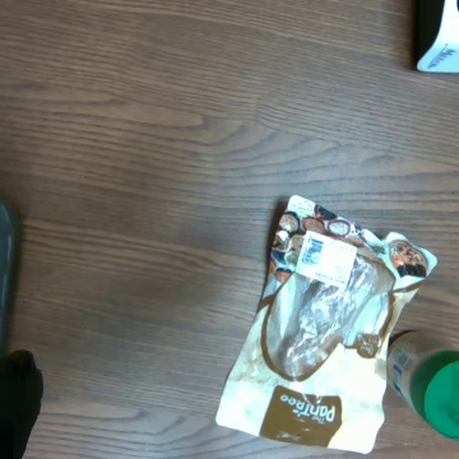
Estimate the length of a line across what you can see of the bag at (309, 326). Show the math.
Real size ~ 12.9 cm
Endpoints: (259, 310), (385, 352)
Apparent size = sqrt((385 - 259)**2 + (352 - 310)**2) = 133 px
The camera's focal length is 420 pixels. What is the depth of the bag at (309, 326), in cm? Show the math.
Depth = focal length * real size / apparent size = 420 * 12.9 / 133 = 40.7 cm
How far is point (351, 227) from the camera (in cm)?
38.5
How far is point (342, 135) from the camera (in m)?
0.397
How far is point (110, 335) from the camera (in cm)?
38.9
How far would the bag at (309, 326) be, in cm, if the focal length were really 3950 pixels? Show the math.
Depth = focal length * real size / apparent size = 3950 * 12.9 / 133 = 383.1 cm
